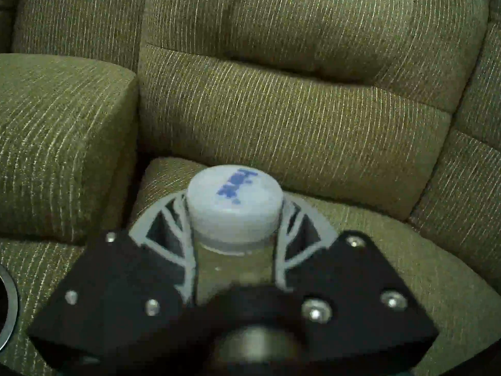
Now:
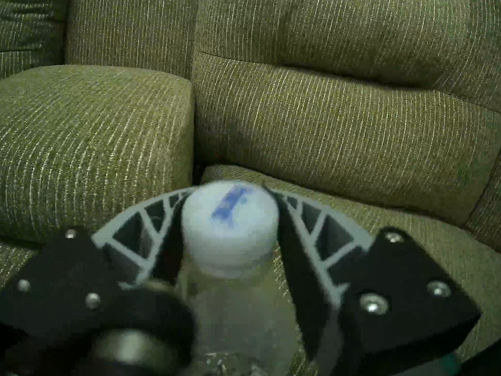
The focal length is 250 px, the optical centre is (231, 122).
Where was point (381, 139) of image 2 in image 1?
[317, 132]
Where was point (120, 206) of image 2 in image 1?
[28, 189]
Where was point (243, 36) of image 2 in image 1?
[186, 28]
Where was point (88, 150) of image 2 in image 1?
[3, 134]
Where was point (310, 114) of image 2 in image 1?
[249, 106]
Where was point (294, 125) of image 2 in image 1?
[234, 118]
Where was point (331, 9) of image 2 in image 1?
[273, 3]
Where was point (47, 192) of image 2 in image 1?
out of view
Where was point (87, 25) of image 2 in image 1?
[35, 13]
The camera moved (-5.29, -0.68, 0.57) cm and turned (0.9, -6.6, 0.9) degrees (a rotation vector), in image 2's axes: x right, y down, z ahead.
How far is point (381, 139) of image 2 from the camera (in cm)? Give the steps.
Match in image 1: (317, 132)
Lens distortion: too large to triangulate
Estimated depth ≈ 38.7 cm
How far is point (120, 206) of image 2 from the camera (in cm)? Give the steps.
Match in image 1: (28, 189)
Lens distortion: too large to triangulate
Estimated depth ≈ 19.3 cm
